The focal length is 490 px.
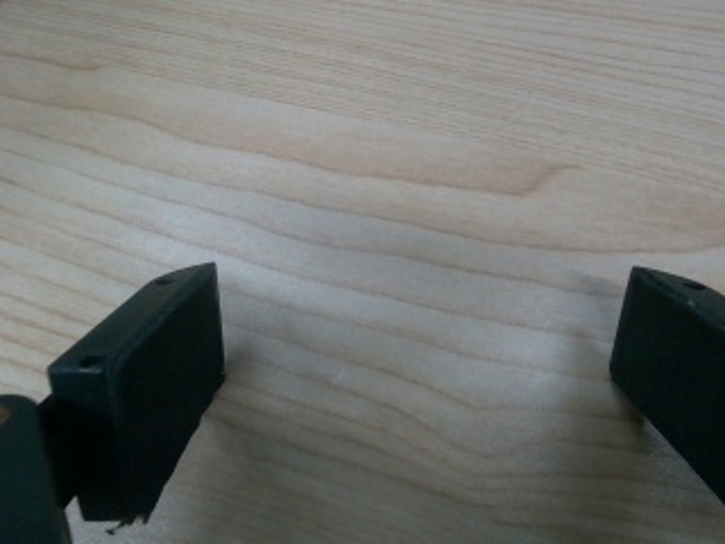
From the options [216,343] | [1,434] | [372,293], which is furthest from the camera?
[372,293]

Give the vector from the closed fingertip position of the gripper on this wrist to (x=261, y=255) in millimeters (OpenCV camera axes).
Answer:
(-33, -10, 2)

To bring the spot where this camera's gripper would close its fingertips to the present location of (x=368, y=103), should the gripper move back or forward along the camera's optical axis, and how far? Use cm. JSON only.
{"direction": "forward", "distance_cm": 2.4}

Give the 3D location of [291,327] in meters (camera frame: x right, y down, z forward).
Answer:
(-0.015, 0.012, 0.106)

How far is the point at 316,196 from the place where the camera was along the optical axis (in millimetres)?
122

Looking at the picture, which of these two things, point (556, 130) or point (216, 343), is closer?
point (216, 343)

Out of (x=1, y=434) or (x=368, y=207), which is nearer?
(x=1, y=434)

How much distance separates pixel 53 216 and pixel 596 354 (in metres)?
0.129

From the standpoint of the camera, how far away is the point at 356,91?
0.138 metres

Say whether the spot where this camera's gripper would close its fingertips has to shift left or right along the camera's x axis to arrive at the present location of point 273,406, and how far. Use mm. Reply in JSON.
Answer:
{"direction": "left", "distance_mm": 28}

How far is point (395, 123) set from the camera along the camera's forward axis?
132mm

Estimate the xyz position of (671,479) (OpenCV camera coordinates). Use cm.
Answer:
(5.7, 3.9, 9.0)

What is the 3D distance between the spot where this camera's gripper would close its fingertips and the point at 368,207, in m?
0.025

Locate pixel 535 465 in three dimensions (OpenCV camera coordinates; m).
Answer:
(0.033, 0.036, 0.092)

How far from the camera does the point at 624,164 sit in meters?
0.125

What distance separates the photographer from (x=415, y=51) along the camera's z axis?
0.479ft

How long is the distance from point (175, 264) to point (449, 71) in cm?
9.3

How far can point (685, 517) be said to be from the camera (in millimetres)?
87

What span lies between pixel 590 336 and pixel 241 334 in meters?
0.074

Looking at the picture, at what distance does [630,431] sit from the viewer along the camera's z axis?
0.309 feet

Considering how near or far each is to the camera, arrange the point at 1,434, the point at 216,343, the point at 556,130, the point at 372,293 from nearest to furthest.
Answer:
the point at 1,434 → the point at 216,343 → the point at 372,293 → the point at 556,130

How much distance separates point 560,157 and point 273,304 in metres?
0.082

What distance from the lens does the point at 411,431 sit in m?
0.095

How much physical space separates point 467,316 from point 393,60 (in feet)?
0.270

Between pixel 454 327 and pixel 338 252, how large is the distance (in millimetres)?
31

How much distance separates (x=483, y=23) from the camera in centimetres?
15.2
